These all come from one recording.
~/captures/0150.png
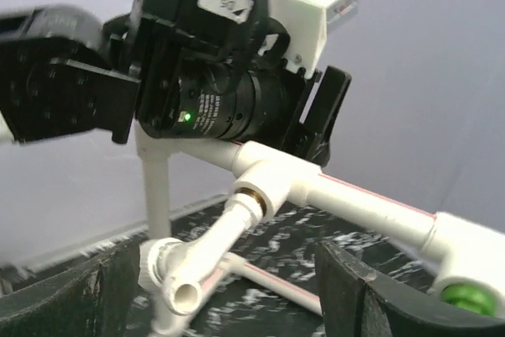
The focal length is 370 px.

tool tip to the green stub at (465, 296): 14.4 cm.
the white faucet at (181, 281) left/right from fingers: 2.8 cm to the left.
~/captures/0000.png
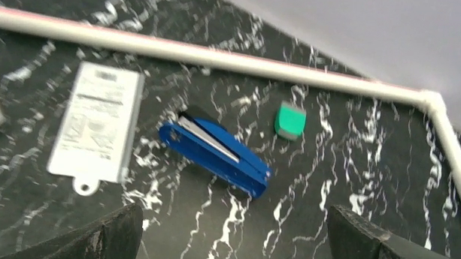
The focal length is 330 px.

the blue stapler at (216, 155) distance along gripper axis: 19.3 cm.
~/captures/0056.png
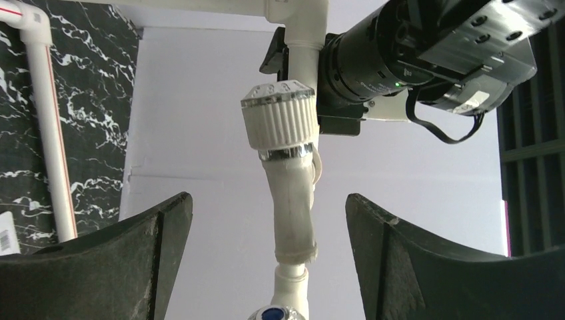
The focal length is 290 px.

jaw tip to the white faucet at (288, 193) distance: 1.1 cm.
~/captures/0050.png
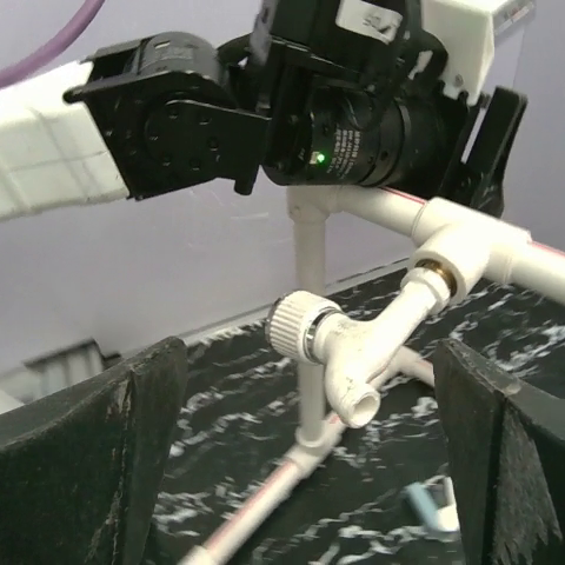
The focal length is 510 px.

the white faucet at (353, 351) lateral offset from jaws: 1.7 cm to the right.
